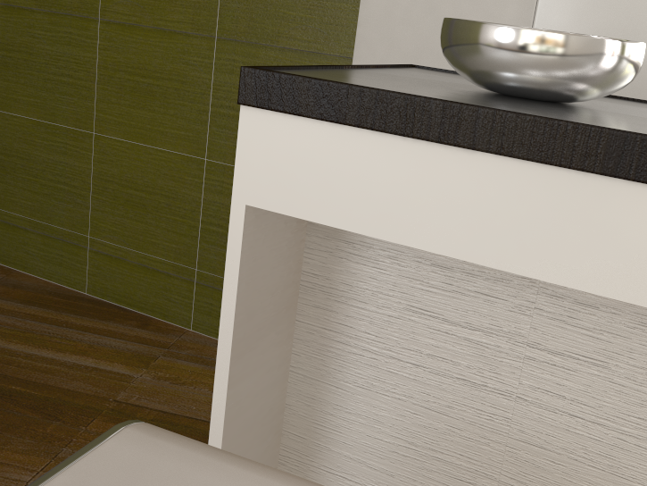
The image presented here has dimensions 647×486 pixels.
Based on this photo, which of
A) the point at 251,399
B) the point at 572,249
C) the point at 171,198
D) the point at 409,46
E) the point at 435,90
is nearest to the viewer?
the point at 572,249

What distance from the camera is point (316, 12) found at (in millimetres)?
2493

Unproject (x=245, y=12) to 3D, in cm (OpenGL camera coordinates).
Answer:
(-26, 77, -261)

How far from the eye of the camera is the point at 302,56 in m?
2.55

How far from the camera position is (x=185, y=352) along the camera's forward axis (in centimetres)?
281

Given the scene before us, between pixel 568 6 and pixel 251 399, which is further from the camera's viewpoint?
pixel 568 6

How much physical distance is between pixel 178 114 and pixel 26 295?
0.98 meters

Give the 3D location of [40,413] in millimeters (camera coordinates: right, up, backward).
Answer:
(-820, -492, -2310)

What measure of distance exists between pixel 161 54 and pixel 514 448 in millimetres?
2036

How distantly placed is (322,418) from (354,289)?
0.83 feet

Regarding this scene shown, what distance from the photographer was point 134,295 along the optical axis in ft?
10.1

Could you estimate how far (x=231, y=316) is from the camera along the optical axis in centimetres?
120

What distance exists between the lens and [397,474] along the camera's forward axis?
53.6 inches

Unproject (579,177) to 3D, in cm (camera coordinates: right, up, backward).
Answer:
(30, 8, -92)

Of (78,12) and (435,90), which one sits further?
(78,12)

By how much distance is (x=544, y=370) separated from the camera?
120 centimetres

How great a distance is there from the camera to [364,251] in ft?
4.28

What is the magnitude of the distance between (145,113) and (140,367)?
0.92 metres

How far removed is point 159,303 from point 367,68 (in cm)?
183

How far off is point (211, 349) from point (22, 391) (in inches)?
26.7

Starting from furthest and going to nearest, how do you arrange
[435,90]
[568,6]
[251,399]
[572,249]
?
[568,6]
[251,399]
[435,90]
[572,249]

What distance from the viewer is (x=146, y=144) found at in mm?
2908
